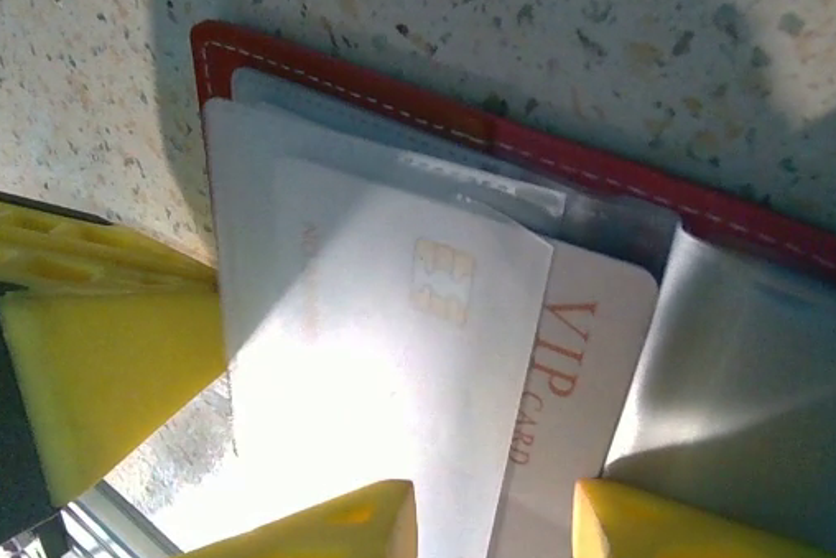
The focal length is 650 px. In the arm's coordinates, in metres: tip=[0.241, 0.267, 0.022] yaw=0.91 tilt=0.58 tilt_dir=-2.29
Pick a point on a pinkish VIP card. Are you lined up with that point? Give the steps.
Pinkish VIP card: at (589, 349)
Spot straight below the gripper: (517, 485)
Error right in the image: about 0.011 m
Error up in the image: about 0.027 m
Image right, in the arm's axes = (cos(yaw), sin(yaw)) = (cos(0.91), sin(0.91)) = (0.614, 0.790)
Image up, in the arm's axes = (-sin(yaw), cos(yaw)) = (-0.790, 0.614)
Move = error right * image right + error up * image up = 0.011 * (0.614, 0.790) + 0.027 * (-0.790, 0.614) = (-0.015, 0.025) m
Target = tip + move = (0.241, 0.267) + (-0.015, 0.025) = (0.226, 0.292) m
Length of the move = sqrt((-0.015)^2 + 0.025^2) = 0.029 m
Lined up (within 0.02 m)? 0.029 >= 0.02, so no
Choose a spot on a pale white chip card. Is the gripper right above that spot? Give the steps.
Pale white chip card: at (384, 366)
Spot straight below the gripper: (517, 485)
Error right in the image: about -0.023 m
Error up in the image: about 0.014 m
Image right, in the arm's axes = (cos(yaw), sin(yaw)) = (cos(0.91), sin(0.91)) = (0.614, 0.790)
Image up, in the arm's axes = (-sin(yaw), cos(yaw)) = (-0.790, 0.614)
Move = error right * image right + error up * image up = -0.023 * (0.614, 0.790) + 0.014 * (-0.790, 0.614) = (-0.025, -0.010) m
Target = tip + move = (0.241, 0.267) + (-0.025, -0.010) = (0.216, 0.257) m
Length of the move = sqrt((-0.025)^2 + (-0.010)^2) = 0.027 m
Lined up (within 0.02 m)? 0.027 >= 0.02, so no
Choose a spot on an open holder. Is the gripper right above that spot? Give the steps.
Open holder: at (450, 119)
Spot straight below the gripper: (517, 485)
Error right in the image: about -0.013 m
Error up in the image: about 0.054 m
Image right, in the arm's axes = (cos(yaw), sin(yaw)) = (cos(0.91), sin(0.91)) = (0.614, 0.790)
Image up, in the arm's axes = (-sin(yaw), cos(yaw)) = (-0.790, 0.614)
Move = error right * image right + error up * image up = -0.013 * (0.614, 0.790) + 0.054 * (-0.790, 0.614) = (-0.051, 0.023) m
Target = tip + move = (0.241, 0.267) + (-0.051, 0.023) = (0.190, 0.290) m
Length of the move = sqrt((-0.051)^2 + 0.023^2) = 0.056 m
Lined up (within 0.02 m)? 0.056 >= 0.02, so no
